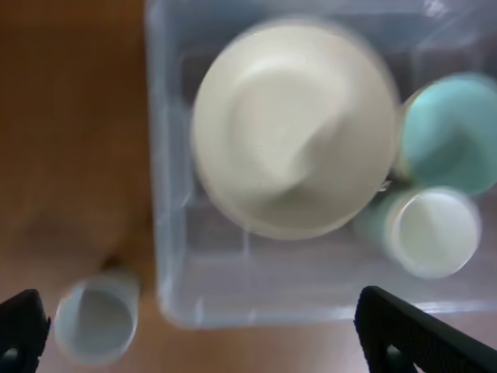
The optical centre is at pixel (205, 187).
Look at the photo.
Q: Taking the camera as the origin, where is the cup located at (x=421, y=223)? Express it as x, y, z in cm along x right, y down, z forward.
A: (19.0, 3.1, 29.2)
